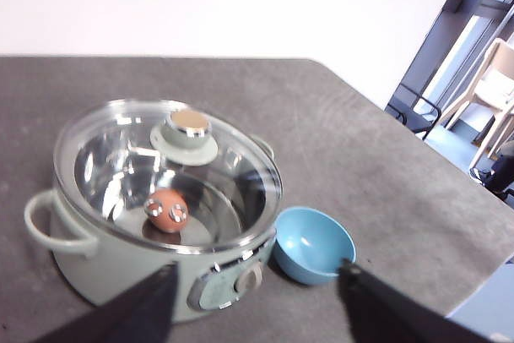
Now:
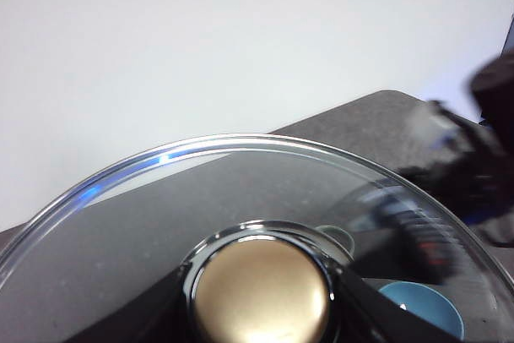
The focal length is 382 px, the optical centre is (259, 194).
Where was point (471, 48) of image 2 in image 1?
[388, 51]
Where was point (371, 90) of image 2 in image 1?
[299, 55]
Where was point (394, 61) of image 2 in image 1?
[326, 33]
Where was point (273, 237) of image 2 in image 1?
moved
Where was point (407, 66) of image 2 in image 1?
[335, 44]
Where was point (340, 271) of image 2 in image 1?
on the gripper
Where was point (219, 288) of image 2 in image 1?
moved
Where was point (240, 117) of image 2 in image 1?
[166, 27]
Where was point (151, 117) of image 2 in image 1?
out of view
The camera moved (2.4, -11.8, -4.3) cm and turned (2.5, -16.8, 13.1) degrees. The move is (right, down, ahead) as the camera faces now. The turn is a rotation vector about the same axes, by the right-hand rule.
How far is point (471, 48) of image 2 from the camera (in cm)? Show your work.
Match in image 1: (388, 51)
Lens distortion: small
Without the rotation = (388, 51) rotated by (-2.5, 16.8, -13.1) degrees = (484, 8)
Parallax in y = 8 - 48 = -40 px
Pixels from centre = 8 - 194 = -186 px
Depth = (focal length · move down - pixels from centre · move ahead) / parallax = (382 · (-11.8) - (-186) · (-4.3)) / (-40) = (-4507.6 - 799.8) / (-40) = -5307.4 / (-40) = 132.7 cm
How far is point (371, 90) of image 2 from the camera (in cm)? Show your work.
Match in image 1: (299, 55)
Lens distortion: small
Without the rotation = (299, 55) rotated by (-2.5, 16.8, -13.1) degrees = (383, 46)
Parallax in y = 46 - 90 = -44 px
Pixels from centre = 46 - 194 = -148 px
Depth = (focal length · move down - pixels from centre · move ahead) / parallax = (382 · (-11.8) - (-148) · (-4.3)) / (-44) = (-4507.6 - 636.4) / (-44) = -5144 / (-44) = 116.9 cm
